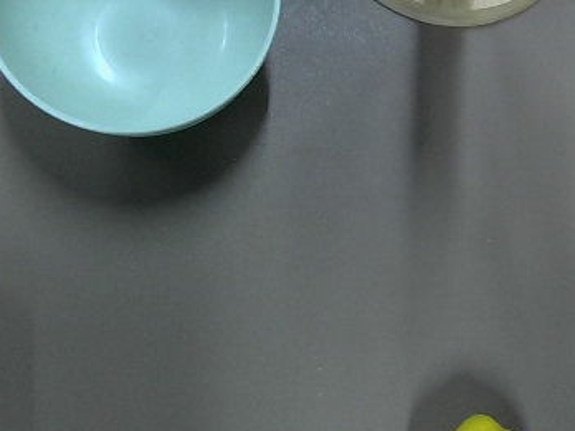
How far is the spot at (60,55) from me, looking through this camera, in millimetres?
383 millimetres
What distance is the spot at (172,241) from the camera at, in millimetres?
392 millimetres
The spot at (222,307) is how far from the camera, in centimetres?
38.8 centimetres
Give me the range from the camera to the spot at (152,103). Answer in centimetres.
38.9 centimetres
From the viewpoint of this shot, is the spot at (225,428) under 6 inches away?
no
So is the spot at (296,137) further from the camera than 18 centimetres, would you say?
yes
